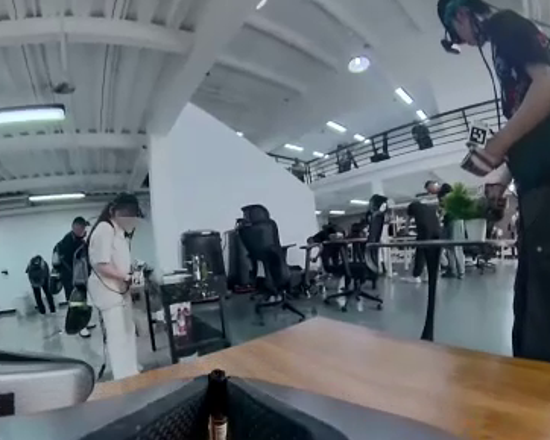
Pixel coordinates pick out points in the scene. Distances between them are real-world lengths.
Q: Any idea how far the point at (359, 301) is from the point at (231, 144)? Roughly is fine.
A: 3.3 m
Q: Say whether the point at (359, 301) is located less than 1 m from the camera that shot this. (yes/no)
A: no
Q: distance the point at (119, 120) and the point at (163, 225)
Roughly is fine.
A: 1.5 m
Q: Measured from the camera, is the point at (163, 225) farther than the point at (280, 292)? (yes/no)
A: yes
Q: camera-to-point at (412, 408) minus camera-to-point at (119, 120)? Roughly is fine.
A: -2.2 m
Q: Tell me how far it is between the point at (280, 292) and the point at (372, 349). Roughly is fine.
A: 1.5 m
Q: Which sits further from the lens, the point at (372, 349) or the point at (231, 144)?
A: the point at (231, 144)
